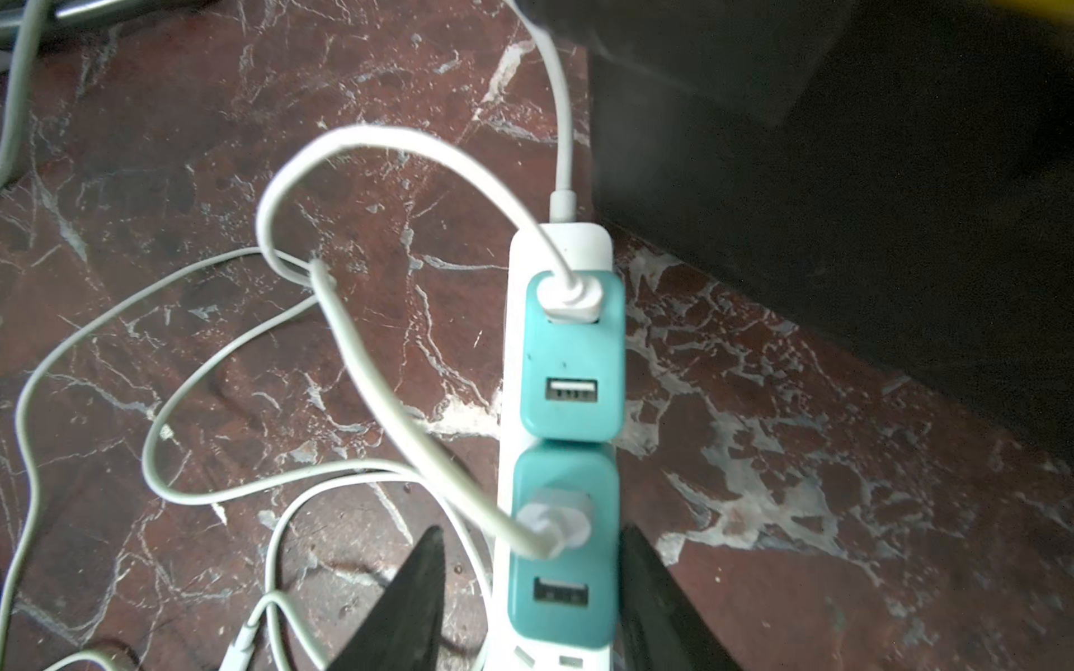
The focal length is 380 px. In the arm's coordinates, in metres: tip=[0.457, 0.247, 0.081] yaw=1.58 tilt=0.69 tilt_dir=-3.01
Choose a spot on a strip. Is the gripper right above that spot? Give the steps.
Strip: at (573, 243)
Where the gripper would land: (529, 545)
Offset right in the image: about 0.013 m
Offset up in the image: about 0.091 m
Image right, in the arm's axes = (cos(yaw), sin(yaw)) = (cos(1.58), sin(1.58)) = (-0.009, 1.000)
Image up, in the arm's axes = (-sin(yaw), cos(yaw)) = (-1.000, -0.009)
Move = offset right * image right + offset up * image up = 0.013 * (-0.009, 1.000) + 0.091 * (-1.000, -0.009) = (-0.091, 0.012) m
New position = tip + move = (0.457, 0.247) + (-0.091, 0.012) = (0.366, 0.259) m
Length of the move = sqrt((-0.091)^2 + 0.012^2) = 0.092 m
Lined up (within 0.02 m)? 0.092 >= 0.02, so no
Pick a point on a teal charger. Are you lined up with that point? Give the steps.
Teal charger: at (593, 558)
Where the gripper would land: (529, 545)
Offset right in the image: about 0.015 m
Offset up in the image: about 0.000 m
Image right, in the arm's axes = (cos(yaw), sin(yaw)) = (cos(1.58), sin(1.58)) = (-0.009, 1.000)
Image up, in the arm's axes = (-sin(yaw), cos(yaw)) = (-1.000, -0.009)
Move = offset right * image right + offset up * image up = 0.015 * (-0.009, 1.000) + 0.000 * (-1.000, -0.009) = (0.000, 0.015) m
New position = tip + move = (0.457, 0.247) + (0.000, 0.015) = (0.457, 0.262) m
Length of the move = sqrt(0.000^2 + 0.015^2) = 0.015 m
Lined up (within 0.02 m)? 0.015 < 0.02, so yes
